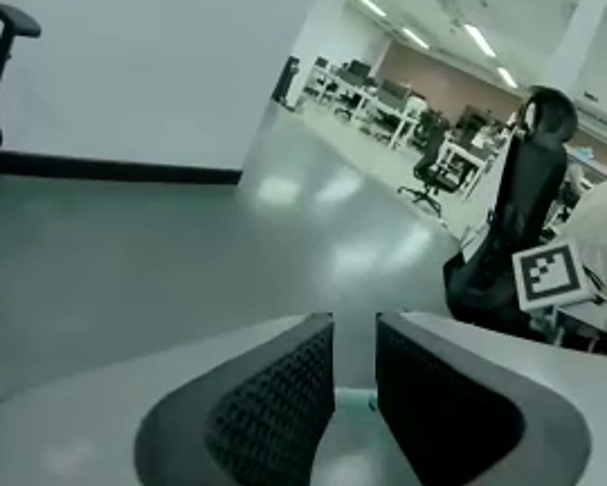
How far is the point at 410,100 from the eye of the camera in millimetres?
5095

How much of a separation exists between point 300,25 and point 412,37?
4637 mm

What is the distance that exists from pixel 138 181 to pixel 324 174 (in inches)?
72.77

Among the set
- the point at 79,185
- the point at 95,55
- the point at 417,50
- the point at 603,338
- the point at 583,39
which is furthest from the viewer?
the point at 417,50

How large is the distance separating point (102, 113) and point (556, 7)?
3.81 metres

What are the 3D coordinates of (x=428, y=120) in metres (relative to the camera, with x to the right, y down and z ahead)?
(2.068, -1.981, 5.093)

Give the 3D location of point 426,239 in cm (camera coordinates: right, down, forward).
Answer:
(104.3, -0.2, 282.5)

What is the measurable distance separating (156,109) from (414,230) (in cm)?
228.2

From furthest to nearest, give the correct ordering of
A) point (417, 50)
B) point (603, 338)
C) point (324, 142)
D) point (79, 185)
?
1. point (417, 50)
2. point (324, 142)
3. point (79, 185)
4. point (603, 338)

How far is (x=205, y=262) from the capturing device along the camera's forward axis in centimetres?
144.7

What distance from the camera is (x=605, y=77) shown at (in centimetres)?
281.5

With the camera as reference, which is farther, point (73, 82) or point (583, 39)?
point (583, 39)

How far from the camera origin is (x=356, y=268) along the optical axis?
195.9 cm

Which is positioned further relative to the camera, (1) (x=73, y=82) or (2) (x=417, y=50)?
(2) (x=417, y=50)

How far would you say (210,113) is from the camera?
159.5 cm

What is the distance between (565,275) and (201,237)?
1.47 metres

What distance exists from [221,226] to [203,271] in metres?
0.37

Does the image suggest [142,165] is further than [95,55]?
Yes

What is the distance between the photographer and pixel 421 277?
86.28 inches

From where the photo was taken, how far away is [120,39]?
43.03 inches

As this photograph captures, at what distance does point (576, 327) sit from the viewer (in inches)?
9.73

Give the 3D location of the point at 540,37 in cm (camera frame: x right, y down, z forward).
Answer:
(296.0, -243.2, 305.4)

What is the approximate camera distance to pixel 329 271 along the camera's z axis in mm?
1814
